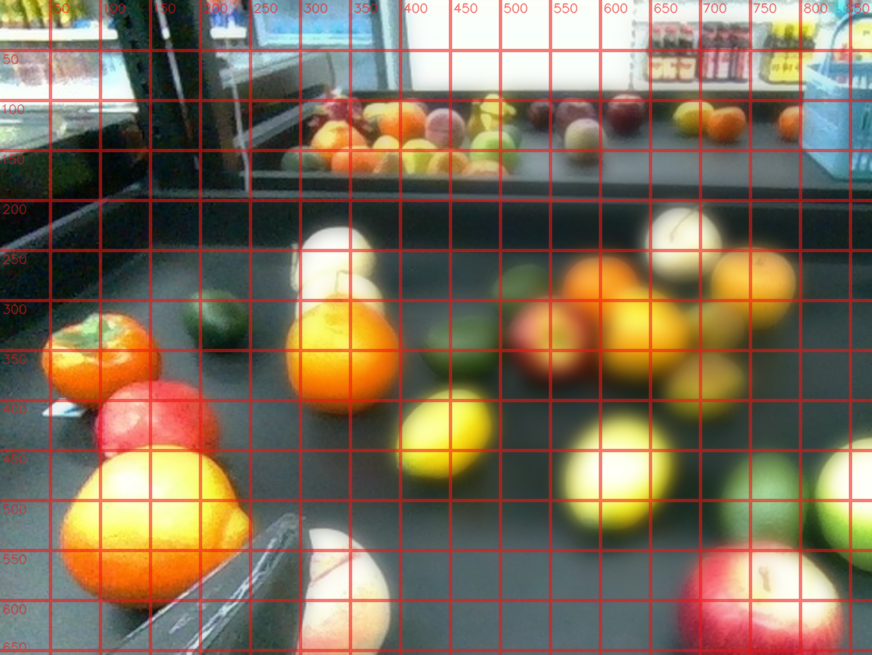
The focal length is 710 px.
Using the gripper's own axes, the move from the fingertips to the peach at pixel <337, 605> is 11 cm to the left, 21 cm down and 18 cm forward.
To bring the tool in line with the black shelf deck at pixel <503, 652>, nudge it left.
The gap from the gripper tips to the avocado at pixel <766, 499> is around 39 cm.
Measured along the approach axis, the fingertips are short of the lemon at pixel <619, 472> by 31 cm.
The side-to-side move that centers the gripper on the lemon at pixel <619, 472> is 5 cm to the right.
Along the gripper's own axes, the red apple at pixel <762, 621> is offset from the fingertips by 10 cm to the right, 20 cm down and 16 cm forward.
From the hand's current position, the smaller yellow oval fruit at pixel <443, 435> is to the left.
